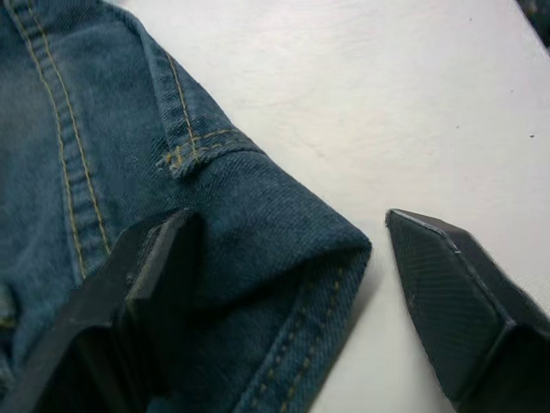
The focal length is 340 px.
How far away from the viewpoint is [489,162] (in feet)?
0.332

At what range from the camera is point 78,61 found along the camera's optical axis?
0.413ft

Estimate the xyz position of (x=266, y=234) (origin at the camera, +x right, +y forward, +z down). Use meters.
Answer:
(-0.002, 0.082, 0.007)

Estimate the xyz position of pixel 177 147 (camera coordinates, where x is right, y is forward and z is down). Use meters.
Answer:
(-0.028, 0.099, -0.017)

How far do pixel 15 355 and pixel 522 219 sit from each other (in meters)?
0.141

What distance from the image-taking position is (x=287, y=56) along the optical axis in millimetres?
135

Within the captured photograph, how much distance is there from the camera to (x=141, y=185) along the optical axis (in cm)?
9.9

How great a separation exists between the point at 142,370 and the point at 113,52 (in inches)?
4.48

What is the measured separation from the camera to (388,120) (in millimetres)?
113

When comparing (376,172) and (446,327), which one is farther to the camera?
(376,172)

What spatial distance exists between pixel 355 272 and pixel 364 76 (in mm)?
76

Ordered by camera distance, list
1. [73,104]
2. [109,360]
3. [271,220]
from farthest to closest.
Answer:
[73,104]
[271,220]
[109,360]

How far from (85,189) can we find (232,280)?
54mm

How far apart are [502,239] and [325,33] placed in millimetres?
100

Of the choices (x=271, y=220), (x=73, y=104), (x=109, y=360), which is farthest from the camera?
(x=73, y=104)

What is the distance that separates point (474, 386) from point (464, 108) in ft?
0.278

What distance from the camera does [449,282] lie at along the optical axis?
0.068m

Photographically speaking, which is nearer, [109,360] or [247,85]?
[109,360]

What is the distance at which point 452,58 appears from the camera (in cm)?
11.9

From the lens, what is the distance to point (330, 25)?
13.8 centimetres

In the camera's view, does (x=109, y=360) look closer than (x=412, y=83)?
Yes

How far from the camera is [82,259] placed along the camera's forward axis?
89 mm

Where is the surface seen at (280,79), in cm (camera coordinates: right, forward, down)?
(0.2, 13.1, -4.9)
